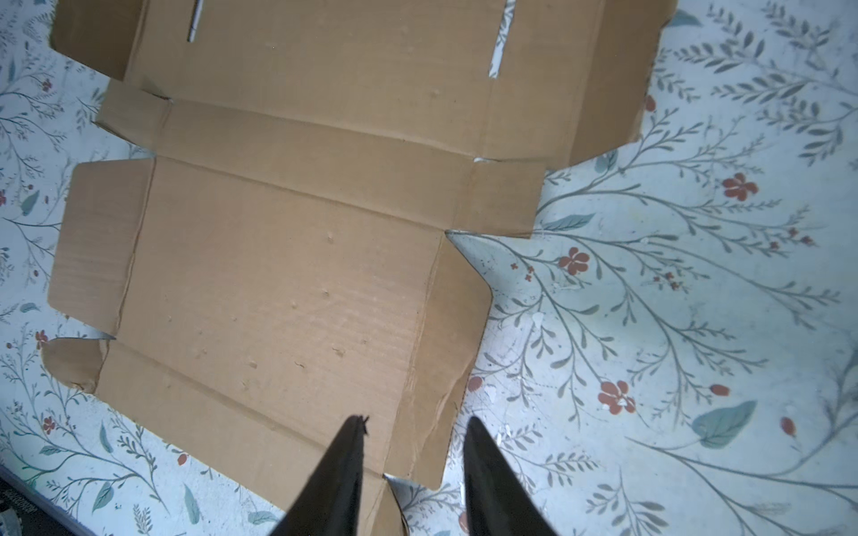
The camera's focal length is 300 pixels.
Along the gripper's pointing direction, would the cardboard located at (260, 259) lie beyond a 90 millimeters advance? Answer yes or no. Yes
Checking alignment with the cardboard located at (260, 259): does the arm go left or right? left
